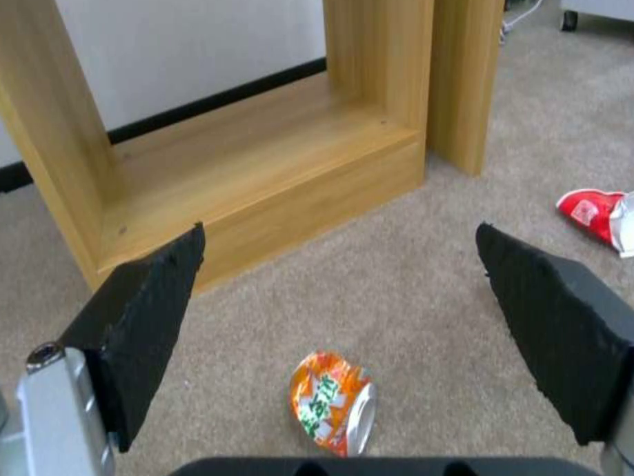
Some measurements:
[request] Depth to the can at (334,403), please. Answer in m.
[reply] That's 0.36 m.
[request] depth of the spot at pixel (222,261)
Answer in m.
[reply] Close to 0.53 m.
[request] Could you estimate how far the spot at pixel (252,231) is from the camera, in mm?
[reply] Approximately 534 mm.
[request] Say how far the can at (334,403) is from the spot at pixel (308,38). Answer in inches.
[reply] 37 in or so.
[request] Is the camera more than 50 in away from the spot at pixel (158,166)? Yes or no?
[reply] no
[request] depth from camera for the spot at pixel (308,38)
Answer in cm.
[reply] Roughly 107 cm from the viewpoint.
